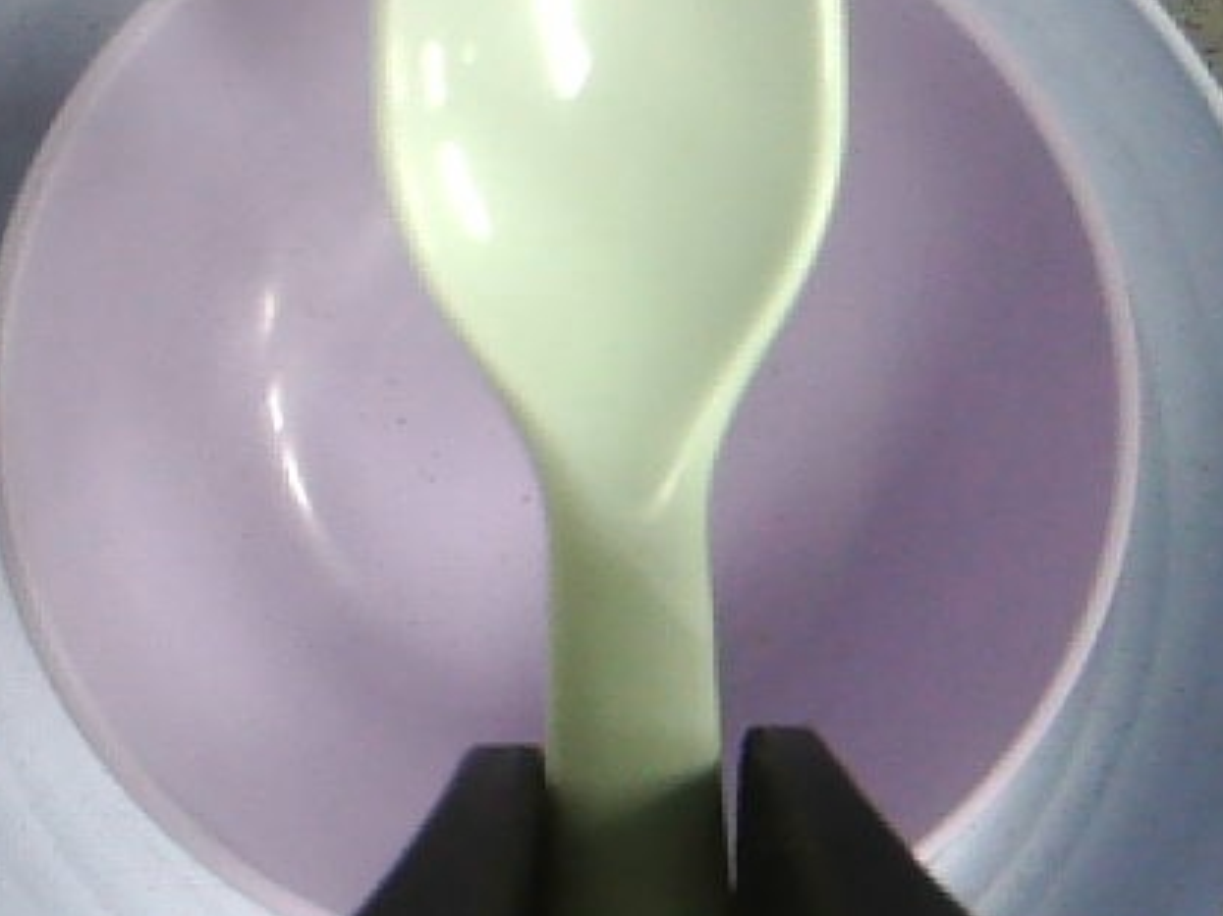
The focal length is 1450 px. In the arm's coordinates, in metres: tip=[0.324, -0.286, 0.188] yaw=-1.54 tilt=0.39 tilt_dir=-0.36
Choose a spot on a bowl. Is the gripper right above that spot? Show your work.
Bowl: pixel (254, 469)
Where the gripper would land: (644, 826)
Offset right in the image ≈ -0.039 m
Offset up in the image ≈ 0.026 m
Image right, in the arm's axes = (cos(yaw), sin(yaw)) = (cos(-1.54), sin(-1.54)) = (0.031, -1.000)
Image up, in the arm's axes = (-sin(yaw), cos(yaw)) = (1.000, 0.031)
Move = offset right * image right + offset up * image up = -0.039 * (0.031, -1.000) + 0.026 * (1.000, 0.031) = (0.025, 0.040) m
Target = tip + move = (0.324, -0.286) + (0.025, 0.040) = (0.349, -0.246) m
Length of the move = sqrt(0.025^2 + 0.040^2) = 0.047 m
Lined up (within 0.02 m)? 0.047 >= 0.02, so no
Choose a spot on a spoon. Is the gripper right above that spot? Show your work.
Spoon: pixel (608, 207)
Where the gripper would land: (644, 826)
Offset right in the image ≈ -0.002 m
Offset up in the image ≈ 0.052 m
Image right, in the arm's axes = (cos(yaw), sin(yaw)) = (cos(-1.54), sin(-1.54)) = (0.031, -1.000)
Image up, in the arm's axes = (-sin(yaw), cos(yaw)) = (1.000, 0.031)
Move = offset right * image right + offset up * image up = -0.002 * (0.031, -1.000) + 0.052 * (1.000, 0.031) = (0.052, 0.004) m
Target = tip + move = (0.324, -0.286) + (0.052, 0.004) = (0.376, -0.282) m
Length of the move = sqrt(0.052^2 + 0.004^2) = 0.052 m
Lined up (within 0.02 m)? 0.052 >= 0.02, so no
